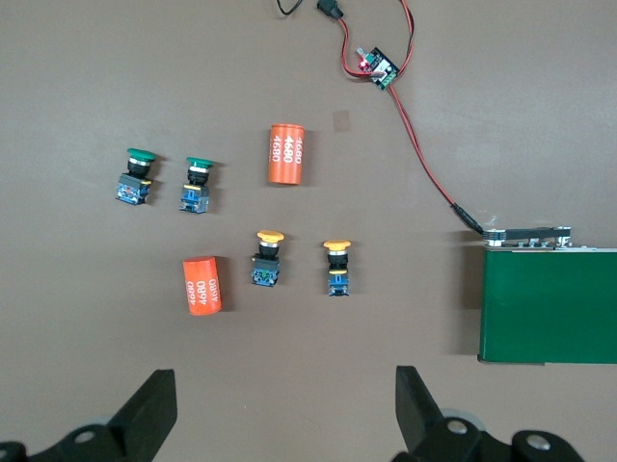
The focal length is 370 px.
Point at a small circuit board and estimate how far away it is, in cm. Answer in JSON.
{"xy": [376, 63], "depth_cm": 51.4}
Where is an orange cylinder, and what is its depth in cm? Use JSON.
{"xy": [285, 137], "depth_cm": 50.3}
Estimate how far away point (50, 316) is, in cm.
60.6
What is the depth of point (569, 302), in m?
0.47
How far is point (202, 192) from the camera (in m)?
0.54
